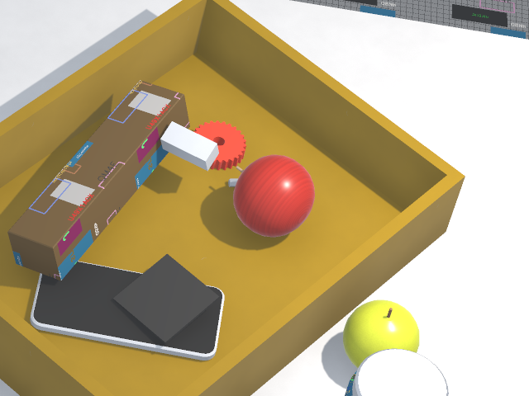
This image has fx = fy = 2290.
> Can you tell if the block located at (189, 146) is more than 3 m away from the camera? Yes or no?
no
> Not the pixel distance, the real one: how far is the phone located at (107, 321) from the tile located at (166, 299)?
0.05 m
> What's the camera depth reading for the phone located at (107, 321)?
1.87 m
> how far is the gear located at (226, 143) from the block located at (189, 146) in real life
0.08 m
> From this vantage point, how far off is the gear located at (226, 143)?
2.01 m
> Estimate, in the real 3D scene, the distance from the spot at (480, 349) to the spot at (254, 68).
0.33 m
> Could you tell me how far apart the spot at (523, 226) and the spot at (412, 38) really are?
0.24 m
